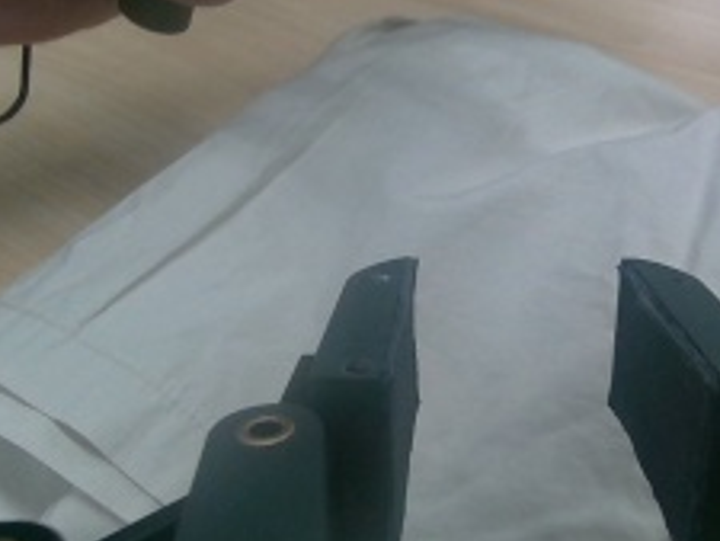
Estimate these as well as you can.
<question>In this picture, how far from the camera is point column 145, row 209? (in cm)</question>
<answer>~26.0 cm</answer>
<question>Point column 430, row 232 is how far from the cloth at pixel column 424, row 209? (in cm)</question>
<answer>~1.2 cm</answer>
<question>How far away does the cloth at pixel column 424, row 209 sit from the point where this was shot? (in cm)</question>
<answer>~23.1 cm</answer>
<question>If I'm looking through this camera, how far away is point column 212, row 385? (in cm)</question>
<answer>~19.0 cm</answer>
